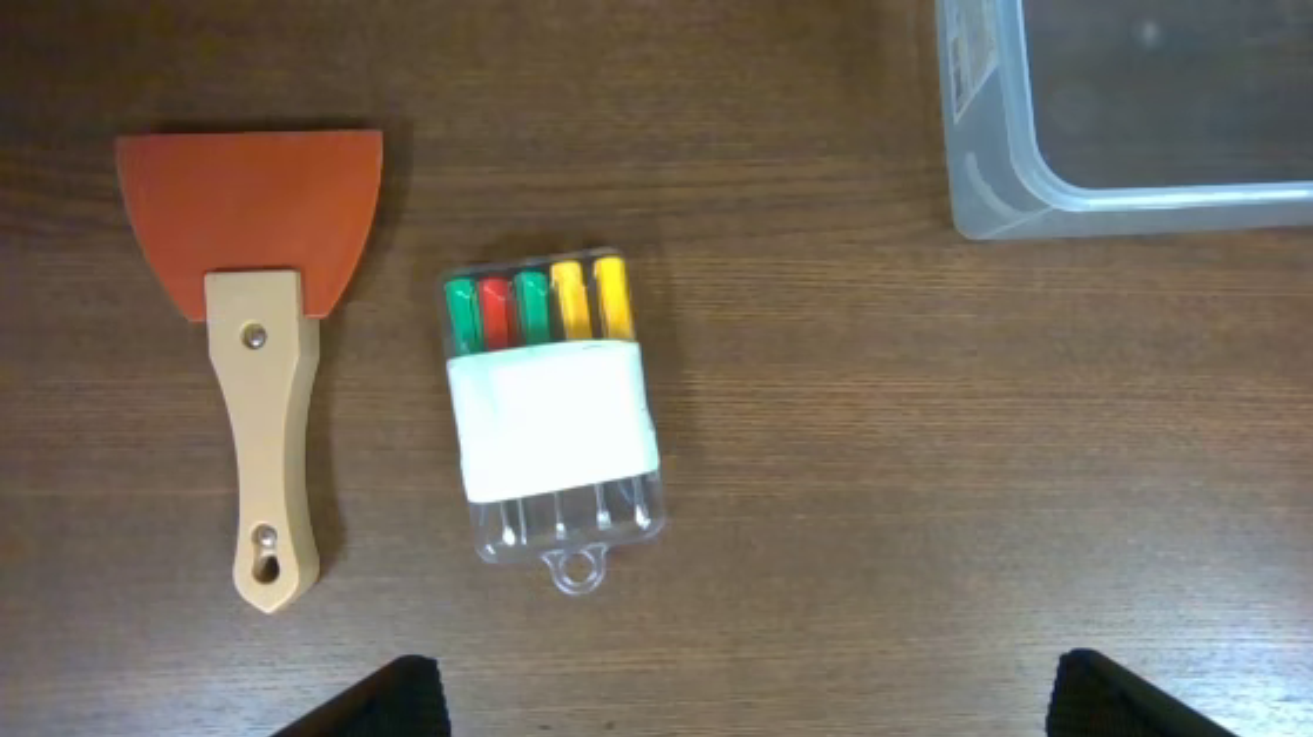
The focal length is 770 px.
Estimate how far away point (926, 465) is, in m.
0.311
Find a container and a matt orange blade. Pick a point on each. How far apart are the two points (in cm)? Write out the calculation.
Container: pixel (541, 327), depth: about 28.9 cm
Matt orange blade: pixel (252, 200), depth: about 28.5 cm
Gap in the image plane: about 11.8 cm
Depth gap = 28.9 - 28.5 = 0.4 cm
Total distance = sqrt(gap in the image plane^2 + depth gap^2) = sqrt(11.8^2 + 0.4^2) = 11.8 cm
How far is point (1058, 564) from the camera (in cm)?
31.4
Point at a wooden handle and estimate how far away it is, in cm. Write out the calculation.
Position in the image: (264, 336)
Edges: (258, 274), (285, 603)
Size in pixels = sqrt((285 - 258)^2 + (603 - 274)^2) = 330 px
True size: about 12.4 cm
Distance from the camera = focal length * true size / size in pixels = 770 * 12.4 / 330 = 28.9 cm
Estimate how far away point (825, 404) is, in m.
0.309
